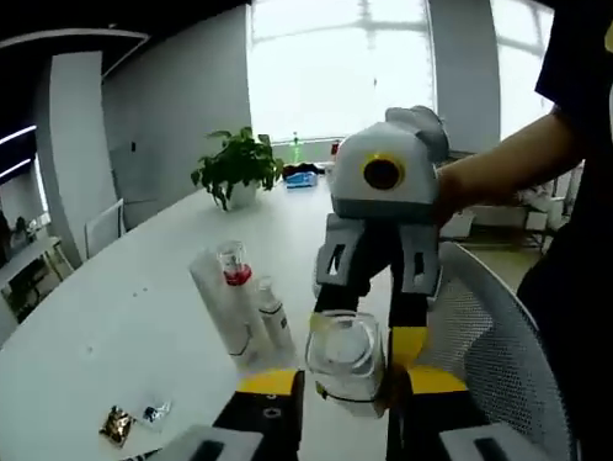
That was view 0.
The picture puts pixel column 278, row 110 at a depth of 239.4cm.
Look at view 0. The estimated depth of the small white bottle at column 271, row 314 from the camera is 33.9cm.
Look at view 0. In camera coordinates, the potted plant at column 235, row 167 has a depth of 98.8cm.
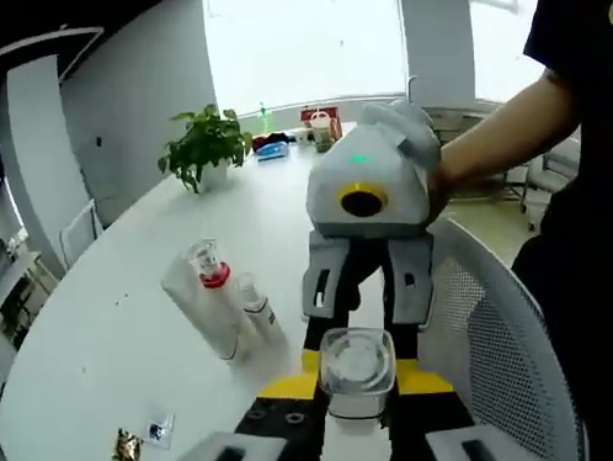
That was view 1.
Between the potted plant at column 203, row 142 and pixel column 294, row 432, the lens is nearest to pixel column 294, row 432.
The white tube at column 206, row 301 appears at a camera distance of 28.9cm.
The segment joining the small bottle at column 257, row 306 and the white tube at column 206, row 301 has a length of 6.6cm.
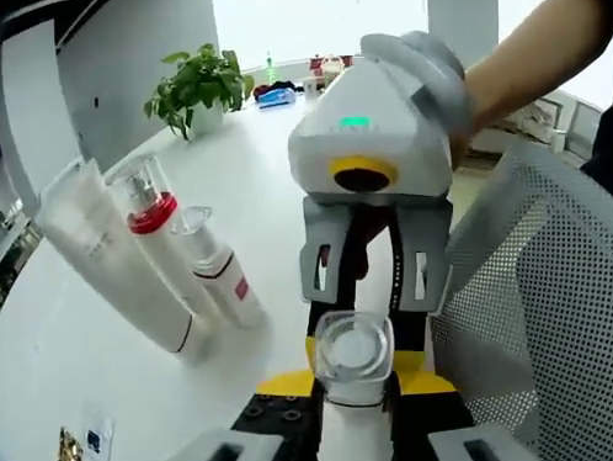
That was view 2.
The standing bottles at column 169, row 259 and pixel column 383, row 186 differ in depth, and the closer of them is pixel column 383, row 186.
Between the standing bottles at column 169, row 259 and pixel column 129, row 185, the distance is 6.6cm.
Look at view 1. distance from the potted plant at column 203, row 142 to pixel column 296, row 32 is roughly 176.1cm
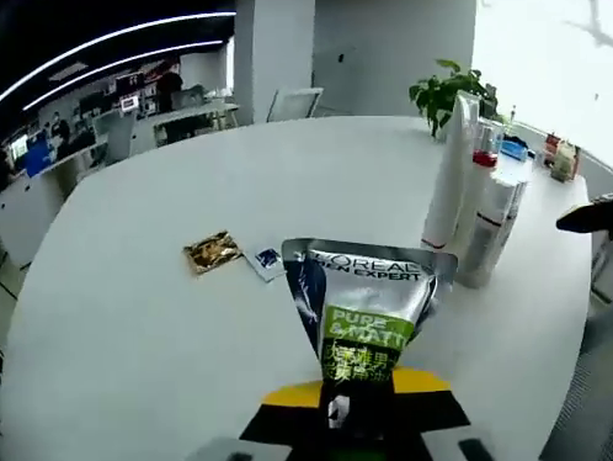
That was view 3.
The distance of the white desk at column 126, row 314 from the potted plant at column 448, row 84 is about 108.2cm.
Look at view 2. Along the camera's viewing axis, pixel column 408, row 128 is 8.2cm out.
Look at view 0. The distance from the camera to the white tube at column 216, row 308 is 29.6cm.
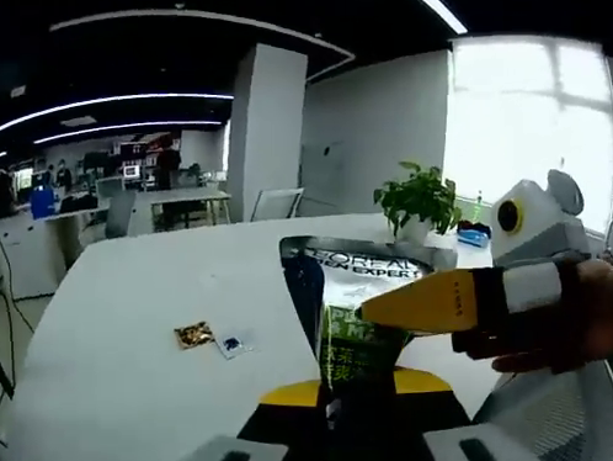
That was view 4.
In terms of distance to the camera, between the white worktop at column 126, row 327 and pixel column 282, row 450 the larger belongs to the white worktop at column 126, row 327.
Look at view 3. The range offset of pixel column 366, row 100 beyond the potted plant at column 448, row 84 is 216.1cm.
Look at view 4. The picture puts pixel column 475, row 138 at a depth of 203.3cm.
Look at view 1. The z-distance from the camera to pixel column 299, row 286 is 45.8cm.
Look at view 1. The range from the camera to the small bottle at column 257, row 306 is 31.3cm.
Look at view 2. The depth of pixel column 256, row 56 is 194.2cm.
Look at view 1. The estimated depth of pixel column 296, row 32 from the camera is 185.1cm.
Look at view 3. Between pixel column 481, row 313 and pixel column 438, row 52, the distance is 280.1cm.
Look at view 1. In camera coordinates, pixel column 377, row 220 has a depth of 15.7cm.
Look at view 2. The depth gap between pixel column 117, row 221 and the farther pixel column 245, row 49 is 175.9cm.
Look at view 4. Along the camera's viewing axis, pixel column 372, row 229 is 124.9cm out.
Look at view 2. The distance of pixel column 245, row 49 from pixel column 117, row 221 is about 244.1cm.
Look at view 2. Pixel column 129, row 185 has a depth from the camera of 15.3cm.
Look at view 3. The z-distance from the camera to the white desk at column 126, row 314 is 21.8cm.
